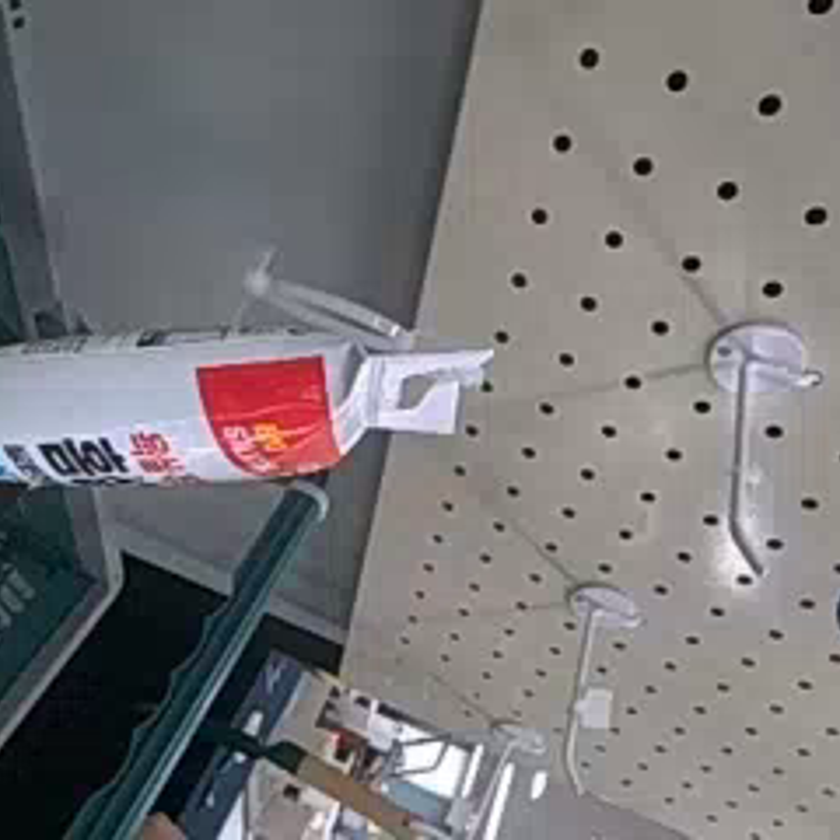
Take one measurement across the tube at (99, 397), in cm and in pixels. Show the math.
Actual span ≈ 2.1 cm
Edge pixels: (98, 338), (101, 482)
Span in the image = √((101 - 98)² + (482 - 338)²) = 144 px
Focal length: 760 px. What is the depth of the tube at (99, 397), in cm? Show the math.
Depth = focal length × actual span / span in the image = 760 × 2.1 / 144 = 11.1 cm
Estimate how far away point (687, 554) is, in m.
0.37
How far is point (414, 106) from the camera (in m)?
0.32
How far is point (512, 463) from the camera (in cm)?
37.3
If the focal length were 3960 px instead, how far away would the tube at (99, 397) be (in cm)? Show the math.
Depth = focal length × actual span / span in the image = 3960 × 2.1 / 144 = 57.8 cm
